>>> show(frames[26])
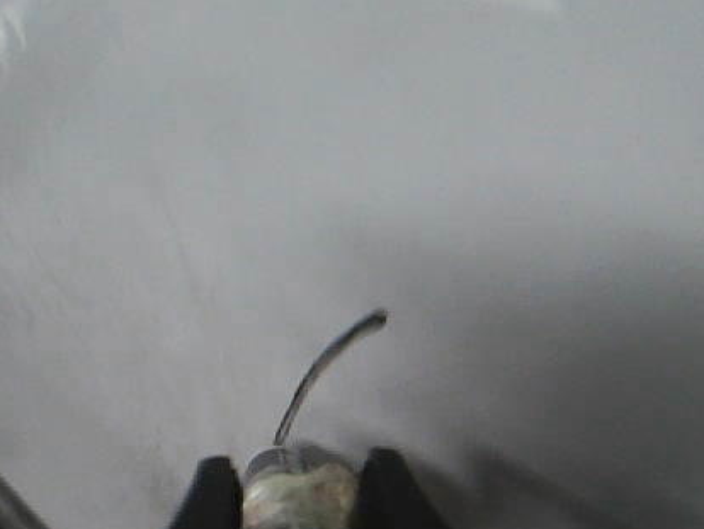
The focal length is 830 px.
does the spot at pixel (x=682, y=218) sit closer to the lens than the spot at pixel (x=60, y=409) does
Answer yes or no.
Yes.
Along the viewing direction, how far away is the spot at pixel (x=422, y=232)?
177 mm.
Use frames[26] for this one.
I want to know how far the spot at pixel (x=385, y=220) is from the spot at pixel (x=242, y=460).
62 mm.
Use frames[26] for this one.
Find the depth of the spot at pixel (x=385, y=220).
180 mm.
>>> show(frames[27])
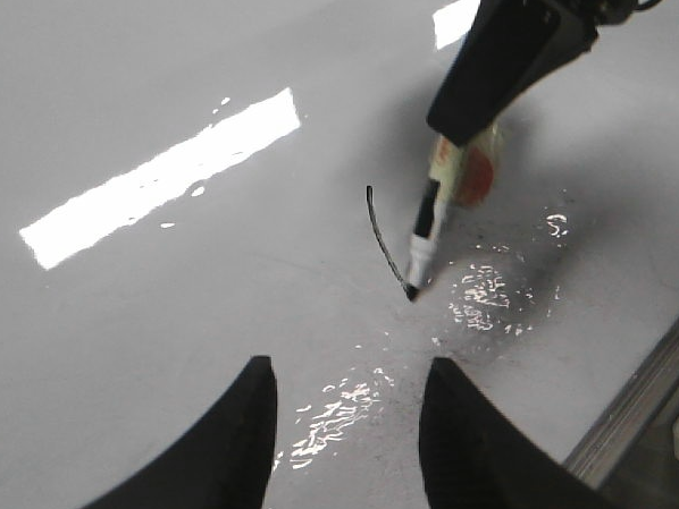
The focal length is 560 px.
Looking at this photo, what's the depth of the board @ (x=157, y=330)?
237 mm.
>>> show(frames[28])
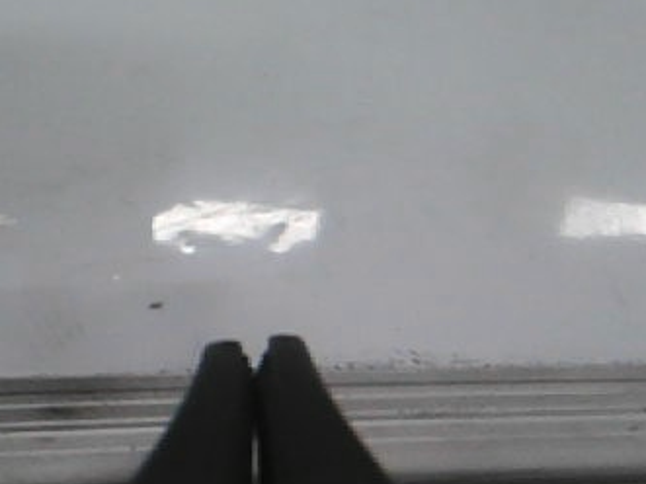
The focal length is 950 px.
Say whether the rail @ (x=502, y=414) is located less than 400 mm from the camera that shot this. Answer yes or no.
Yes.
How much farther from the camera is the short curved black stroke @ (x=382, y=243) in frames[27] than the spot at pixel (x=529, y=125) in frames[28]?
105 mm.
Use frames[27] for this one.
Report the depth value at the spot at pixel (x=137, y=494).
69 mm.
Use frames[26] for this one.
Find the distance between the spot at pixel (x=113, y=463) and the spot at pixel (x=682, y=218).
150 mm.
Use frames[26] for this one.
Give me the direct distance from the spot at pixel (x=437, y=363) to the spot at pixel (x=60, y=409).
119 mm.
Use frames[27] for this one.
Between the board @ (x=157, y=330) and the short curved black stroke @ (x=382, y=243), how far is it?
115 mm.
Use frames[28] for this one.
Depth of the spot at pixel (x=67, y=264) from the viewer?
162 mm.
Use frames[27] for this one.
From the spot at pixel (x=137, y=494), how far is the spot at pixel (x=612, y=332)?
287 mm.
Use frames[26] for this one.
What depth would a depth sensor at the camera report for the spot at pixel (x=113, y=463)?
217 mm.
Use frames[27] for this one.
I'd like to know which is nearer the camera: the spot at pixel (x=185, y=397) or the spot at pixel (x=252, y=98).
The spot at pixel (x=185, y=397).
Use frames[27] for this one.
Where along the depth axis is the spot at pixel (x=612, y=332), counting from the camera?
299 mm.
